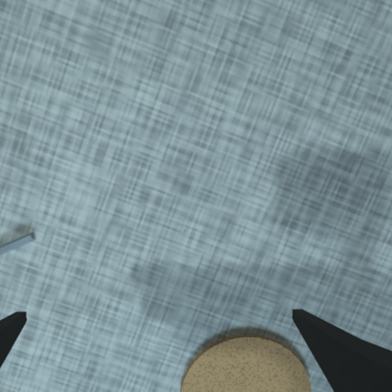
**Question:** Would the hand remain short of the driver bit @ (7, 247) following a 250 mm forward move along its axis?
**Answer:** no

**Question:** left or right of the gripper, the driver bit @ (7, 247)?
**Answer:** left

